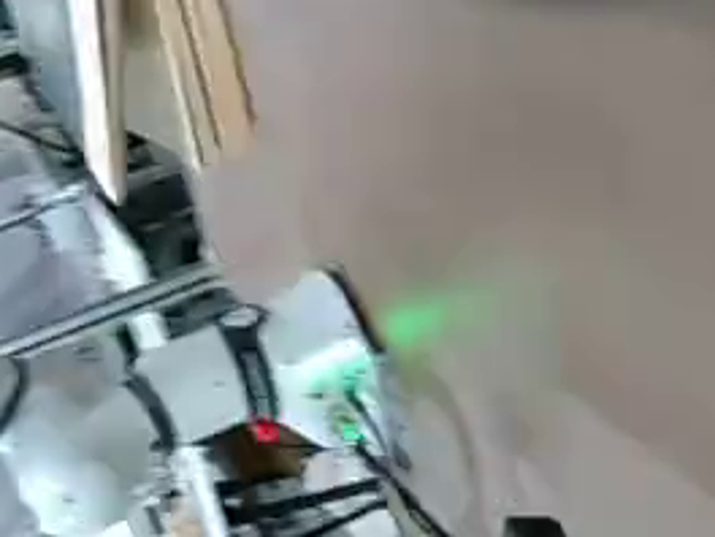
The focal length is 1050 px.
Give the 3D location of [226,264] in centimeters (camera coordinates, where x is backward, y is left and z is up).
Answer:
(-170.8, 21.6, 0.9)

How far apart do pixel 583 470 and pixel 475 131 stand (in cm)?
26.3

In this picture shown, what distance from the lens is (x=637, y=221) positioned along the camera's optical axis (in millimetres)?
624

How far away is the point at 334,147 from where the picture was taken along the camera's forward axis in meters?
1.041

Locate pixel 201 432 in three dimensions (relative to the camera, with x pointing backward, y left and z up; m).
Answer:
(-1.102, 0.164, -0.168)

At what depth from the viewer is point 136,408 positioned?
1053 millimetres

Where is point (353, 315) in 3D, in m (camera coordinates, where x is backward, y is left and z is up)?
(-1.140, 0.007, -0.048)

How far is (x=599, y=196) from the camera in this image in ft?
2.128

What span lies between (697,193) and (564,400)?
26.4 centimetres

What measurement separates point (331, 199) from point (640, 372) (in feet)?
1.598

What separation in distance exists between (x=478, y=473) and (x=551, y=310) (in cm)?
29.5

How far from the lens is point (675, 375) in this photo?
649mm

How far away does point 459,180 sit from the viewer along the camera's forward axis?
81.4 cm

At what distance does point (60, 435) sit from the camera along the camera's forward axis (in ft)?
3.361

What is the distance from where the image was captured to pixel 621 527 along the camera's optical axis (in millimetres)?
790

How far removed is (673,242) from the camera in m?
0.600

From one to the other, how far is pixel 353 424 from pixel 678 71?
0.687 m
